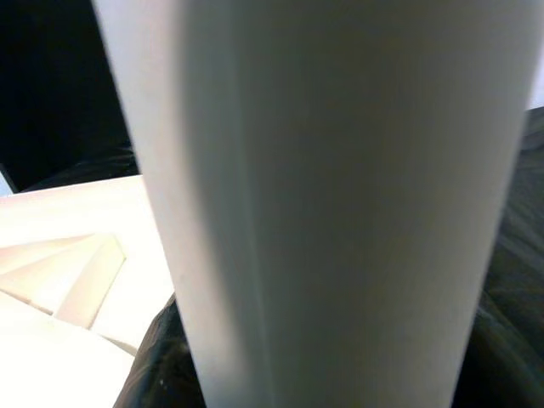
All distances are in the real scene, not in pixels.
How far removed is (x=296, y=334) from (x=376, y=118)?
35 mm

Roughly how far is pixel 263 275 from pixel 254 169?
1.6cm

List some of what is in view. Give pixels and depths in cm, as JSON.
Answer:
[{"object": "leg", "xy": [322, 195], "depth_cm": 4.6}]

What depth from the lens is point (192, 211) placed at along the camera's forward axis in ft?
0.175

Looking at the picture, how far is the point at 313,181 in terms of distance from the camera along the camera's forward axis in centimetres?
4.5

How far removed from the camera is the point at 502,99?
0.048 meters

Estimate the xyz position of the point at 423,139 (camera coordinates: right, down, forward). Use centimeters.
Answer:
(2.0, -0.8, 4.5)

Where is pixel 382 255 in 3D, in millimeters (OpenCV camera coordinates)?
(16, 8, 50)

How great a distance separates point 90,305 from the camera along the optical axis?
0.263 m

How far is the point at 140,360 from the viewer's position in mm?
64

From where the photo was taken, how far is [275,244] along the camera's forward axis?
0.161ft

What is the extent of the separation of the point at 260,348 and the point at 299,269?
0.017 metres

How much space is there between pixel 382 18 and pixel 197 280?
0.047m

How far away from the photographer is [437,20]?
40mm

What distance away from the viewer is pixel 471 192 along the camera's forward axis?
5.0 cm
